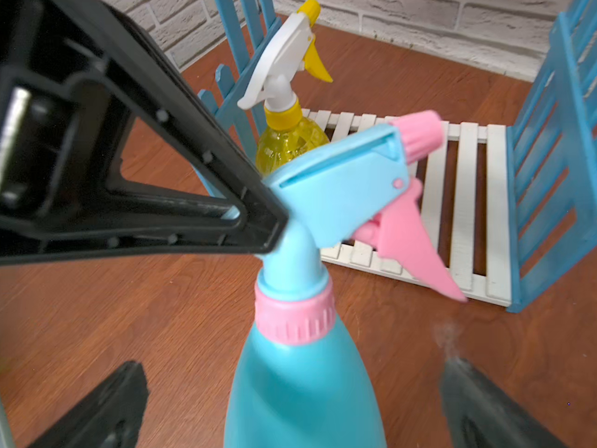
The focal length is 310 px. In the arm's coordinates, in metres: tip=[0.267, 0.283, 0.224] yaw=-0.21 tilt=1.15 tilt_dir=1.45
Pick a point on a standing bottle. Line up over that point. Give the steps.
Standing bottle: at (303, 408)
Spot straight below the gripper: (310, 394)
Gap right in the image: about -0.002 m
Gap up in the image: about -0.004 m
Image right, in the arm's axes = (cos(yaw), sin(yaw)) = (cos(-0.21), sin(-0.21)) = (0.978, -0.208)
Image up, in the arm's axes = (-sin(yaw), cos(yaw)) = (0.208, 0.978)
Move = gap right * image right + gap up * image up = -0.002 * (0.978, -0.208) + (-0.004) * (0.208, 0.978) = (-0.003, -0.003) m
Goal = tip + move = (0.267, 0.283) + (-0.003, -0.003) = (0.264, 0.280) m
Distance to move = sqrt((-0.003)^2 + (-0.003)^2) = 0.004 m
Lined up to begin with (within 0.02 m)? 0.004 < 0.02, so yes
